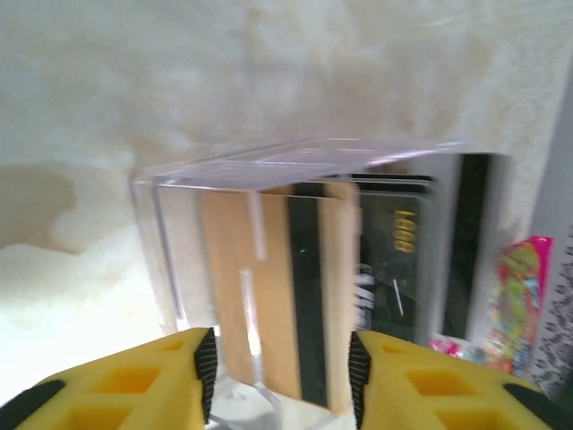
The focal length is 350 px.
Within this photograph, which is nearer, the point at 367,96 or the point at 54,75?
the point at 54,75

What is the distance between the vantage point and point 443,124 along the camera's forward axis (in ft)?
0.868

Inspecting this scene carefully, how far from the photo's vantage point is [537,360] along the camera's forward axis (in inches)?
21.33

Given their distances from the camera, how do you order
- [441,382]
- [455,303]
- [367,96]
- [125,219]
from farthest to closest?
[367,96], [455,303], [125,219], [441,382]

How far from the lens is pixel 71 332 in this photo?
11.7 cm

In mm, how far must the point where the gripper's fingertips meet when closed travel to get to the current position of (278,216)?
44

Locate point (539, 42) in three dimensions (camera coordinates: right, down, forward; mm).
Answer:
(278, -188, 374)

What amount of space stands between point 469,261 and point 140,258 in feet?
0.437

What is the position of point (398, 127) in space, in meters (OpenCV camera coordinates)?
(0.076, -0.058, 0.225)

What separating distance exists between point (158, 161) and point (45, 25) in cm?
4.9

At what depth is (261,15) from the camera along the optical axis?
5.60 inches

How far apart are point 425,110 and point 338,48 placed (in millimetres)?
99

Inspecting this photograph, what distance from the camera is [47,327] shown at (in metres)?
0.112

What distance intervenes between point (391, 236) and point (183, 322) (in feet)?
0.296

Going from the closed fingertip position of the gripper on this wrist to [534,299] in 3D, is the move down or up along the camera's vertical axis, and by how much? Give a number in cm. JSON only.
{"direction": "down", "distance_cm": 5.1}

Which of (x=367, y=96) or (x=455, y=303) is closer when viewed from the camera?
(x=455, y=303)

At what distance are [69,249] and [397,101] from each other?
0.635 ft

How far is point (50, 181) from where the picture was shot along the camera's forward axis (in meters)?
0.105

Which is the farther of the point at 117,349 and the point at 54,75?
the point at 117,349

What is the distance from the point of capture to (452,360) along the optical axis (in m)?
0.072

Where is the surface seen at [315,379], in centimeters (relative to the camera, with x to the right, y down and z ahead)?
(1.3, 6.1, 13.3)

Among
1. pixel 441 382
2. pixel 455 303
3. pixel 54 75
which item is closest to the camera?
pixel 441 382

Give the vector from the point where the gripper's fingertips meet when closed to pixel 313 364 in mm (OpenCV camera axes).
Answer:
(12, 20, 38)

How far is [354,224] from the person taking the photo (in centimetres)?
11.5

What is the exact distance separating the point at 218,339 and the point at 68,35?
0.413 feet

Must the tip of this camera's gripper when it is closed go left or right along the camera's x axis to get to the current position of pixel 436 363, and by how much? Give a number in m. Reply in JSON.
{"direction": "right", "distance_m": 0.031}

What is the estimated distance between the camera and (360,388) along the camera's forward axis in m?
0.088
